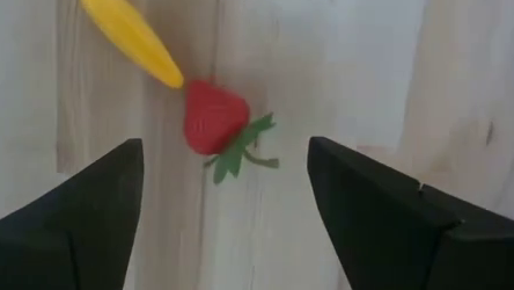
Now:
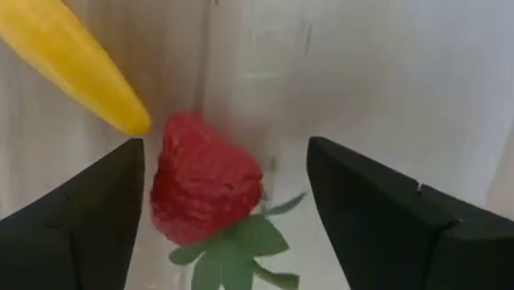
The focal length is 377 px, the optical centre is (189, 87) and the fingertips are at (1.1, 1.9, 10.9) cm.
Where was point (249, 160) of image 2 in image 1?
[243, 103]
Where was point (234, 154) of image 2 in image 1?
[233, 100]
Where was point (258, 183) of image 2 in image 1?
[248, 115]
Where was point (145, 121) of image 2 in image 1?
[181, 80]
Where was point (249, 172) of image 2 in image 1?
[243, 110]
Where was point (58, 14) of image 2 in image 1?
[135, 15]
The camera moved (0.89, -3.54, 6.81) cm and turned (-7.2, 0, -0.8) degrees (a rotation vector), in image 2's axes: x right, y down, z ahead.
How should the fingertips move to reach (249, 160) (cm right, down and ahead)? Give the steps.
In image 1: (243, 103)
Lens distortion: small
Corrected for the turn = (243, 103) rotated by (7.2, 0, 0.8) degrees = (243, 56)
Parallax in y = 56 - 160 = -104 px
Pixels from centre = 56 - 87 = -31 px
Depth = (focal length * move down - pixels from centre * move ahead) / parallax = (377 * (-3.54) - (-31) * 6.81) / (-104) = (-1334.58 - (-211.11)) / (-104) = -1123.47 / (-104) = 10.8 cm
Right of the camera = (x - centre x) * depth / focal length = (249 - 189) * 10.8 / 377 = 1.7 cm
Down from the camera = (y - centre y) * depth / focal length = (160 - 87) * 10.8 / 377 = 2.1 cm
From the fingertips = (right, down, depth) - fingertips = (1.7, 2.1, 10.8) - (1.1, 1.9, 10.9) = (0.6, 0.2, -0.1) cm
Would the fingertips close on that exact spot? yes
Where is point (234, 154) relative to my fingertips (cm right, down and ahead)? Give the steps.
In image 1: (233, 100)
Lens distortion: small
Corrected for the turn = (233, 100) rotated by (7.2, 0, 0.8) degrees = (233, 53)
Parallax in y = 53 - 154 = -101 px
Pixels from centre = 53 - 87 = -34 px
Depth = (focal length * move down - pixels from centre * move ahead) / parallax = (377 * (-3.54) - (-34) * 6.81) / (-101) = (-1334.58 - (-231.54)) / (-101) = -1103.04 / (-101) = 10.9 cm
Right of the camera = (x - centre x) * depth / focal length = (234 - 189) * 10.9 / 377 = 1.3 cm
Down from the camera = (y - centre y) * depth / focal length = (154 - 87) * 10.9 / 377 = 1.9 cm
From the fingertips = (right, down, depth) - fingertips = (1.3, 1.9, 10.9) - (1.1, 1.9, 10.9) = (0.2, 0.0, 0.0) cm
Would the fingertips close on that exact spot? yes
